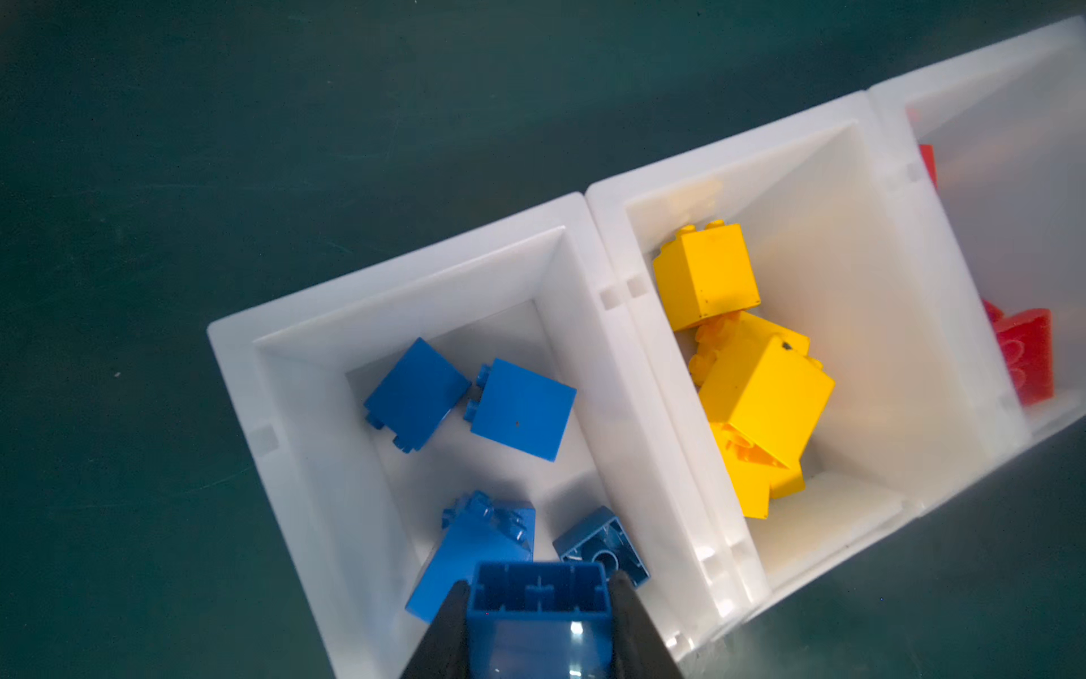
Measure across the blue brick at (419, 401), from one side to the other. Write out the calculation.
Real size ≈ 3.2 cm
Edges: (387, 374), (442, 420)
Apparent size = √((442 - 387)² + (420 - 374)²) = 72 px
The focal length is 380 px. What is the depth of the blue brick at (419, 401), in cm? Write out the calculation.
Depth = focal length · real size / apparent size = 380 · 3.2 / 72 = 16.9 cm
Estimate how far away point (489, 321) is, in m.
0.20
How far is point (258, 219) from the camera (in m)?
0.19
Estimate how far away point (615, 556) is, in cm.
17.6
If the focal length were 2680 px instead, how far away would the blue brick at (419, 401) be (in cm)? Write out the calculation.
Depth = focal length · real size / apparent size = 2680 · 3.2 / 72 = 119.1 cm
